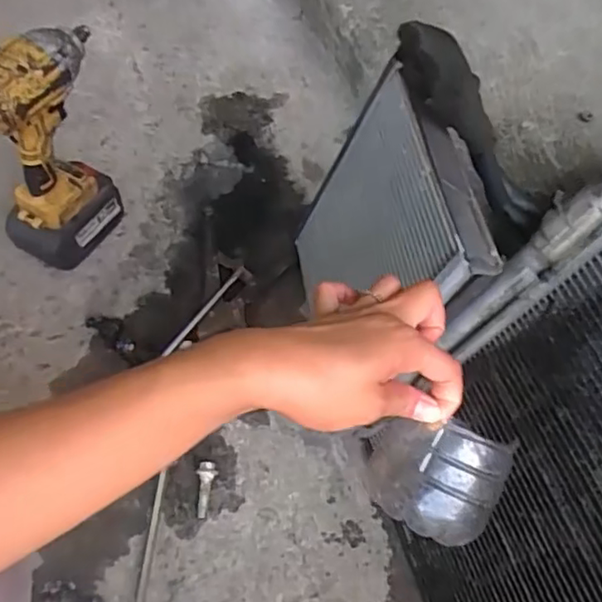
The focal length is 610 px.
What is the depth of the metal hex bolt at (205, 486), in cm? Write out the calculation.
Edge pixels: (211, 461), (197, 518)
True size: about 6.0 cm
Size in pixels = sqrt((211 - 197)^2 + (518 - 461)^2) = 59 px
Depth = focal length * true size / size in pixels = 610 * 6.0 / 59 = 62.0 cm
